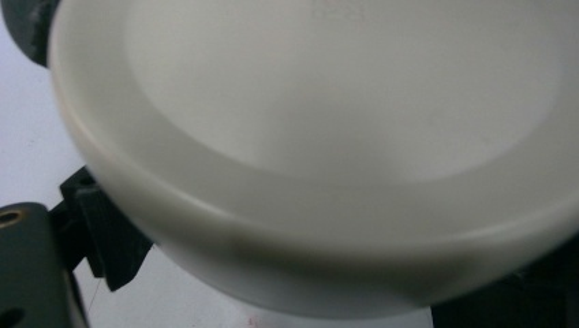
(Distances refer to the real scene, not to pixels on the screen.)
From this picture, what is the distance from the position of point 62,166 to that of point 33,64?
4.67 inches

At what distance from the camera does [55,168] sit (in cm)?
21.3

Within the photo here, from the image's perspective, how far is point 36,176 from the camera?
8.21 inches

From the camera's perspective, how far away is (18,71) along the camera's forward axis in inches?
10.13

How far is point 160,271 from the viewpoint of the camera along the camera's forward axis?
0.182m

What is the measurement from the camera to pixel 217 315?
0.559 ft

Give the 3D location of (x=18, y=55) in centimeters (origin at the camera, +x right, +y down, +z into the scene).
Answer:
(-24.5, -9.8, 26.6)

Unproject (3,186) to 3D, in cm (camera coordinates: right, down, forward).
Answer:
(-19.8, 1.5, 20.4)

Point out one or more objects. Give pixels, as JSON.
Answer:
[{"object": "lid", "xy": [328, 137]}]

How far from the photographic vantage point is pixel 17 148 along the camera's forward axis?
0.219 m

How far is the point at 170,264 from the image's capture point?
0.184 meters

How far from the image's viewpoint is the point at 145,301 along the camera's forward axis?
0.173 meters
